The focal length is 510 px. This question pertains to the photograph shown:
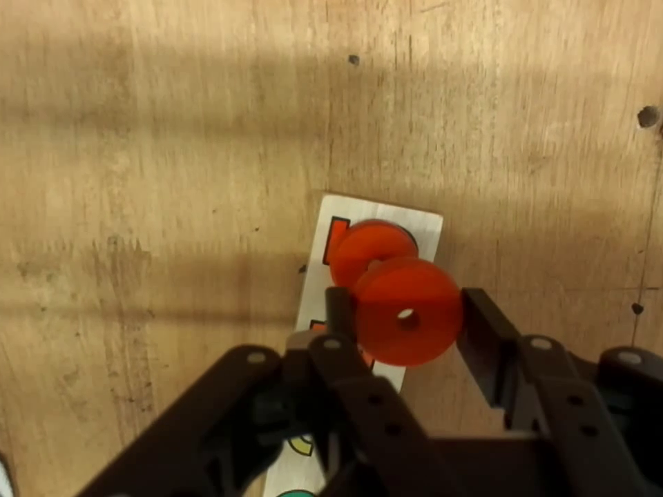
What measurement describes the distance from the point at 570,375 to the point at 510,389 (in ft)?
0.071

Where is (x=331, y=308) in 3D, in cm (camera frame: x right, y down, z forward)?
(0.0, 1.8, 15.1)

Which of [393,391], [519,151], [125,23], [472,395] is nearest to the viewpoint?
[393,391]

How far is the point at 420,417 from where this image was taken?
0.253 metres

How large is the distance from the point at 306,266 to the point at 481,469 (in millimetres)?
150

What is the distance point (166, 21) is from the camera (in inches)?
7.91

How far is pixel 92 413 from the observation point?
0.777ft

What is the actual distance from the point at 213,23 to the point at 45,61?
0.227 feet

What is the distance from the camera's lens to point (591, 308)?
24.8 centimetres

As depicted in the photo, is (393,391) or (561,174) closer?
(393,391)

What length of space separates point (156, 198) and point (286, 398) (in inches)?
5.24

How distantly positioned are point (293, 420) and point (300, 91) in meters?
0.142

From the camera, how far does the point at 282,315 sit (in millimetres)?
234

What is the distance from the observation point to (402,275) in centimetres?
16.1

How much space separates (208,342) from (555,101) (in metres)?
0.188

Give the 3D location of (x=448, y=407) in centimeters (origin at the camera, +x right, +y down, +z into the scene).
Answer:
(5.8, 7.9, 25.3)

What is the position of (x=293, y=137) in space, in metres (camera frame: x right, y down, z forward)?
(-0.016, -0.048, 0.216)

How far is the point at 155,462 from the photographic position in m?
0.085

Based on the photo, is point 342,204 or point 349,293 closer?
point 349,293

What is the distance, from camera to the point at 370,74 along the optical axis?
21.3 centimetres

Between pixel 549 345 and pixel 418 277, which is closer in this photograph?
pixel 549 345

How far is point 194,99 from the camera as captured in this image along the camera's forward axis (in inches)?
8.22

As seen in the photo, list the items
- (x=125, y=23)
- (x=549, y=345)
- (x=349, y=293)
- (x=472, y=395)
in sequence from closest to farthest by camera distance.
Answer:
1. (x=549, y=345)
2. (x=349, y=293)
3. (x=125, y=23)
4. (x=472, y=395)
